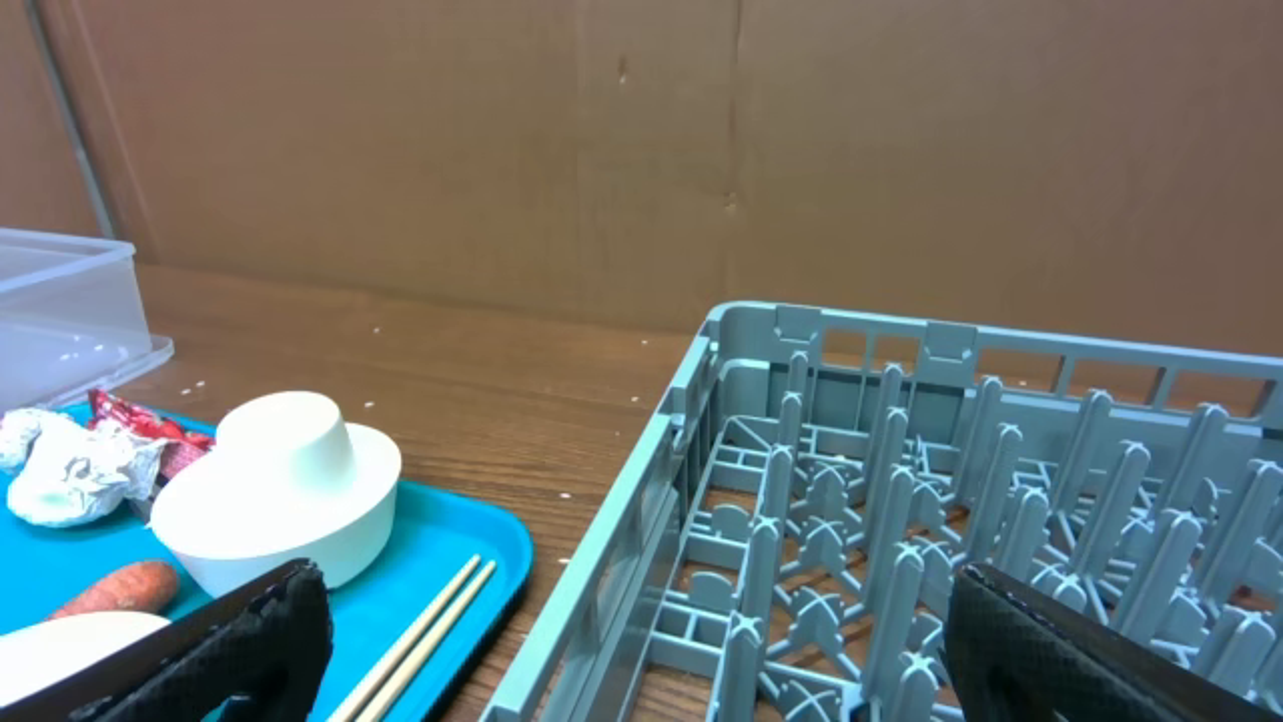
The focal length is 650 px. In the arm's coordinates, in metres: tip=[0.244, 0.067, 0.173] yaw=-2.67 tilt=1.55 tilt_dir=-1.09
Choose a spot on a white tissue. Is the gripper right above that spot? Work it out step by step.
White tissue: pixel (91, 468)
Going straight down, the gripper lands: below the image
Offset right in the image ≈ -0.314 m
Offset up in the image ≈ 0.231 m
Image right, in the arm's axes = (cos(yaw), sin(yaw)) = (cos(-2.67), sin(-2.67)) = (-0.891, -0.454)
Image up, in the arm's axes = (-sin(yaw), cos(yaw)) = (0.454, -0.891)
Move = offset right * image right + offset up * image up = -0.314 * (-0.891, -0.454) + 0.231 * (0.454, -0.891) = (0.385, -0.063) m
Target = tip + move = (0.244, 0.067) + (0.385, -0.063) = (0.629, 0.004) m
Length of the move = sqrt(0.385^2 + (-0.063)^2) = 0.390 m
Lined up (within 0.02 m)? 0.390 >= 0.02, so no
